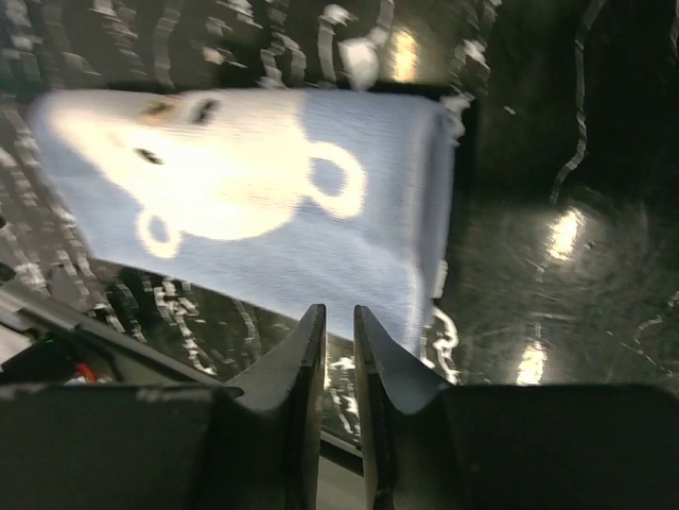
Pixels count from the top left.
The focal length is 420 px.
How much distance separates the camera from the spot at (556, 298)? Round it. Tell me briefly. Answer: Maybe 7 inches.
Looking at this photo, what's the depth of the spot at (379, 272)? Round it. Tell me briefly. Answer: 7 inches.
Say the depth of the spot at (300, 395). Round it. Tell me briefly. Answer: Close to 3 inches.
Can you tell me whether the spot at (49, 170) or the spot at (414, 137) is closer to the camera? Tell me briefly. Answer: The spot at (414, 137) is in front.
For this image, determine the depth of the spot at (330, 101). Round it. Tell me briefly. Answer: Somewhere near 6 inches.
Need depth of the spot at (311, 235) from the camera. Round it. Tell me briefly. Answer: Depth: 8 inches.
Please determine how far apart the spot at (330, 101) and the spot at (49, 170) are. Round it. Tell me briefly. Answer: It's about 9 inches.
